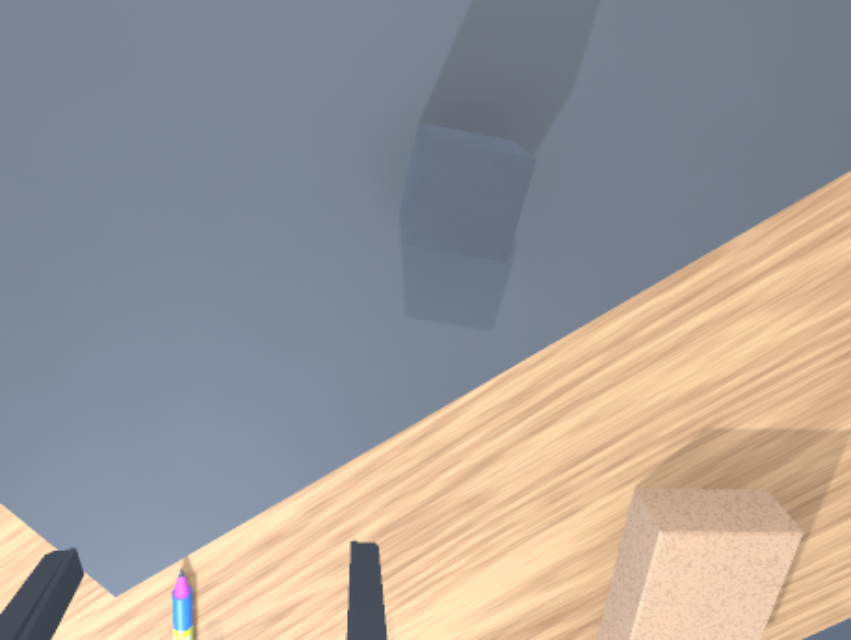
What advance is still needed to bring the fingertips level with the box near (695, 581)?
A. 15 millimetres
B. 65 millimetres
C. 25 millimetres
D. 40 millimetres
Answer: B.
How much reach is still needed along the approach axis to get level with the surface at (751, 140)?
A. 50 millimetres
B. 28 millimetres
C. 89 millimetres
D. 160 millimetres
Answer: C.
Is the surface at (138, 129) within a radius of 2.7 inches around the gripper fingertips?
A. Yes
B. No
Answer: B.
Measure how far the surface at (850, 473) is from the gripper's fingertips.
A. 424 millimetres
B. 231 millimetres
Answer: B.
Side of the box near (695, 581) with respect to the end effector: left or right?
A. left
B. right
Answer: B.
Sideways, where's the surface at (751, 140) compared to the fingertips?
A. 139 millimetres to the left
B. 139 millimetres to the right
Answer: B.
